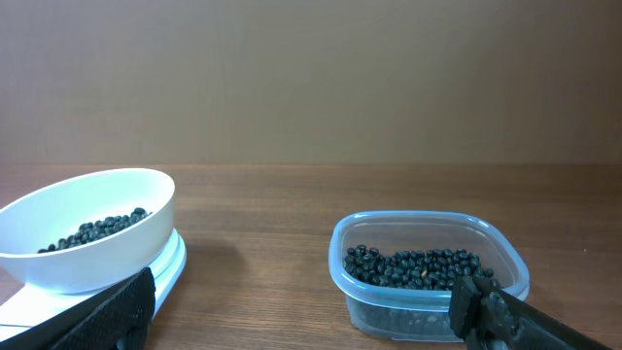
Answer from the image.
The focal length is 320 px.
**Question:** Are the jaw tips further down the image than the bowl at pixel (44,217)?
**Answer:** yes

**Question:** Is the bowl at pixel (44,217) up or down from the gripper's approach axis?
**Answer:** down

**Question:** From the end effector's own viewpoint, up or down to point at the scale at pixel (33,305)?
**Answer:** down

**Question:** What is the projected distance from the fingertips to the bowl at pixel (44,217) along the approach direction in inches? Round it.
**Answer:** 9 inches

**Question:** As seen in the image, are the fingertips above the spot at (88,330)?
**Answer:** yes

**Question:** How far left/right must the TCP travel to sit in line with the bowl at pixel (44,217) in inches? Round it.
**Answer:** 12 inches to the left

